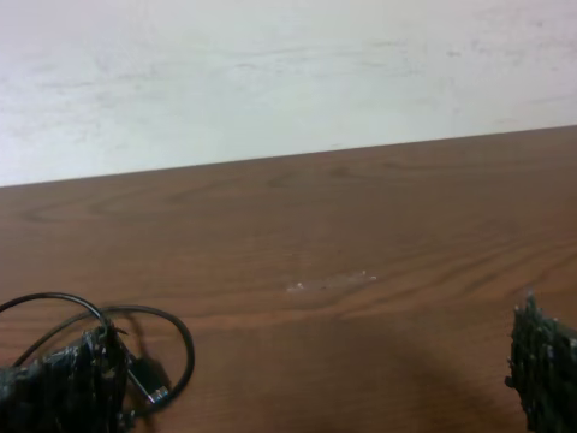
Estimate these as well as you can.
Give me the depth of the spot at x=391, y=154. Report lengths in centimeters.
58.2 centimeters.
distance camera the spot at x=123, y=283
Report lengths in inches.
15.3 inches.
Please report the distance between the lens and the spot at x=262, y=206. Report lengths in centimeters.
48.9 centimeters.
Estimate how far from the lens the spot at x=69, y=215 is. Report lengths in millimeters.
520 millimeters.
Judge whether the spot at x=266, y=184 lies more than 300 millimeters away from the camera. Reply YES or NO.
YES.
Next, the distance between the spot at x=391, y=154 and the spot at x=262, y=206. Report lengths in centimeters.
22.4 centimeters.
